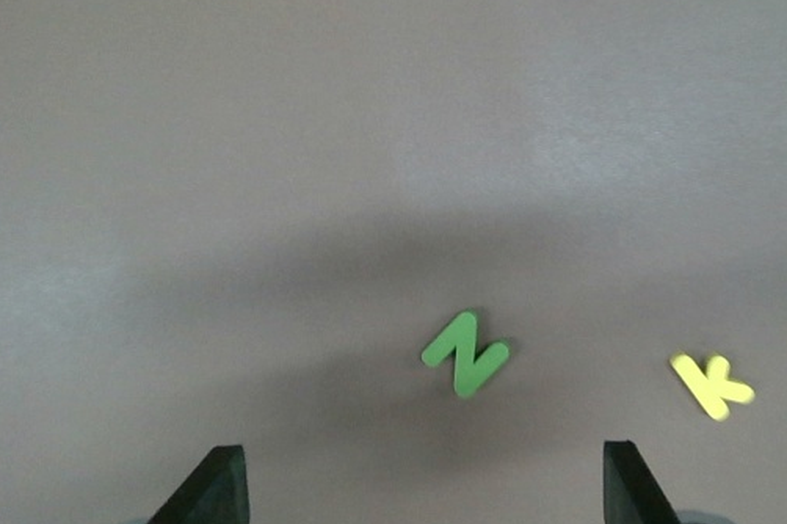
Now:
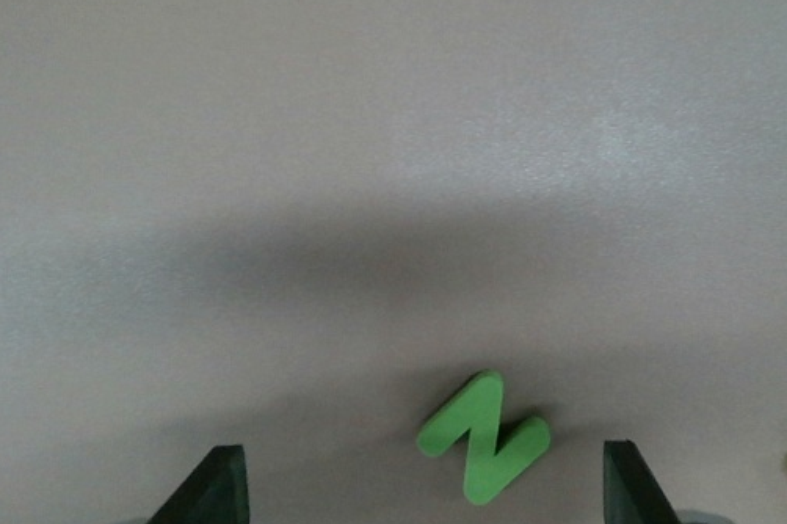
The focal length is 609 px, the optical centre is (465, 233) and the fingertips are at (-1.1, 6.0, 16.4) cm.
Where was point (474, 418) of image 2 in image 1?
[458, 341]
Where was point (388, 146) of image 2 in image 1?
[393, 163]
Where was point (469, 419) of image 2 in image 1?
[455, 341]
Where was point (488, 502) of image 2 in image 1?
[472, 396]
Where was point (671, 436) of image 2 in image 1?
[592, 347]
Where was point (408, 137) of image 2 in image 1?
[406, 156]
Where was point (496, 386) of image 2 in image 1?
[472, 320]
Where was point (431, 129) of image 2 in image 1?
[422, 150]
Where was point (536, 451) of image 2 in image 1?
[501, 360]
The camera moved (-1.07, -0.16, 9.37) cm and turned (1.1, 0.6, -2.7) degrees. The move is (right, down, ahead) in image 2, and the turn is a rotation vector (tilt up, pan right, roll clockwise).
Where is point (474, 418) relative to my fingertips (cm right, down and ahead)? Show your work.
Same point in image 1: (458, 341)
Lens distortion: small
Without the rotation = (458, 341) rotated by (-1.1, -0.6, 2.7) degrees = (446, 353)
Parallax in y = 353 - 418 = -65 px
Pixels from centre = 353 - 233 = 120 px
Depth = (focal length * move down - pixels from centre * move ahead) / parallax = (609 * (-0.16) - 120 * 9.37) / (-65) = (-97.44 - 1124.4) / (-65) = -1221.84 / (-65) = 18.8 cm
Right of the camera = (x - centre x) * depth / focal length = (474 - 465) * 18.8 / 609 = 0.3 cm
Down from the camera = (y - centre y) * depth / focal length = (418 - 233) * 18.8 / 609 = 5.7 cm
Offset = (right, down, depth) - fingertips = (0.3, 5.7, 18.8) - (-1.1, 6.0, 16.4) = (1.4, -0.3, 2.4) cm
Between the fingers? no
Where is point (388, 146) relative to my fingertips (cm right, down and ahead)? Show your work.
Same point in image 1: (393, 163)
Lens distortion: small
Without the rotation = (393, 163) rotated by (-1.1, -0.6, 2.7) degrees = (390, 171)
Parallax in y = 171 - 146 = 25 px
Pixels from centre = 171 - 233 = -62 px
Depth = (focal length * move down - pixels from centre * move ahead) / parallax = (609 * (-0.16) - (-62) * 9.37) / 25 = (-97.44 - (-580.94)) / 25 = 483.5 / 25 = 19.3 cm
Right of the camera = (x - centre x) * depth / focal length = (388 - 465) * 19.3 / 609 = -2.4 cm
Down from the camera = (y - centre y) * depth / focal length = (146 - 233) * 19.3 / 609 = -2.8 cm
Offset = (right, down, depth) - fingertips = (-2.4, -2.8, 19.3) - (-1.1, 6.0, 16.4) = (-1.3, -8.8, 2.9) cm
Between the fingers? no
